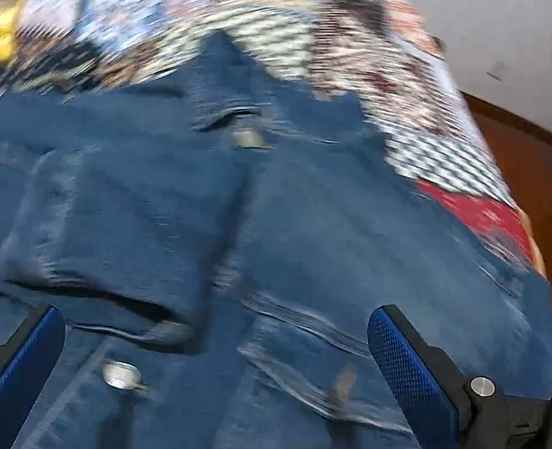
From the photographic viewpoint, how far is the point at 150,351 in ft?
0.619

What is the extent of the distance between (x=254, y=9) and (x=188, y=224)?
1.131 ft

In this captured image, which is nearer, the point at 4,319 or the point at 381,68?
the point at 4,319

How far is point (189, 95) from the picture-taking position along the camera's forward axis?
29.3 cm

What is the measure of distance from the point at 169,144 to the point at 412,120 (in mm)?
317

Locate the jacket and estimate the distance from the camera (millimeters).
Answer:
(313, 242), 257 millimeters

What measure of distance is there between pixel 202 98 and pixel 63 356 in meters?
0.226

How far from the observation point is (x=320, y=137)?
0.995 ft

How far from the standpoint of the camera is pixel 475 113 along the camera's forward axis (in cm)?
145.1

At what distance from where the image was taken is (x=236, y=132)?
0.934 ft

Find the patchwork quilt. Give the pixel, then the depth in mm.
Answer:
[342,14], 484 mm

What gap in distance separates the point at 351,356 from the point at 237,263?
97mm

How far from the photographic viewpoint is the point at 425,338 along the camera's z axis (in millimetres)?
226

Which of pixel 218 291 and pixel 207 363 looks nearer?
pixel 207 363

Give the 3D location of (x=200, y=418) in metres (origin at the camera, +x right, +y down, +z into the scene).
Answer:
(-0.036, 0.104, 0.170)

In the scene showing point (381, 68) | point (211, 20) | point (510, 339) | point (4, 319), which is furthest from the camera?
point (381, 68)

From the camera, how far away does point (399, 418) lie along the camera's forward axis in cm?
19.1

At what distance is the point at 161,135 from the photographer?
278mm

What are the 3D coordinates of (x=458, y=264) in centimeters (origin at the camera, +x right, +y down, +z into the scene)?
(15.0, 3.3, 26.6)
